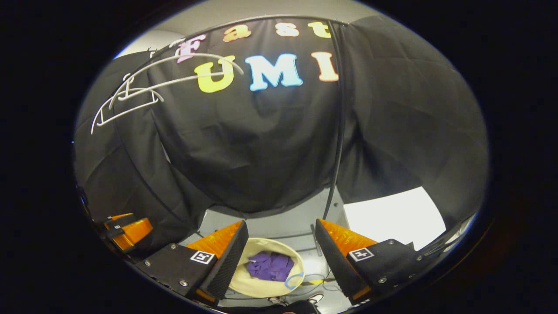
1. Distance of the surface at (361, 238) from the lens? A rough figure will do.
approximately 9 cm
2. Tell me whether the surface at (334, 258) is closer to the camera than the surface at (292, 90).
yes
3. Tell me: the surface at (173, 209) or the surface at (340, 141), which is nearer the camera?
the surface at (340, 141)
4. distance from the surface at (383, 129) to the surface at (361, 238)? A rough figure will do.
approximately 93 cm
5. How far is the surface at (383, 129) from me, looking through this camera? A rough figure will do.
approximately 71 cm
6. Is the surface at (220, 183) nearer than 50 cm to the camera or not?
no
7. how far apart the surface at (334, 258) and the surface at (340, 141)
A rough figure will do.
approximately 37 cm
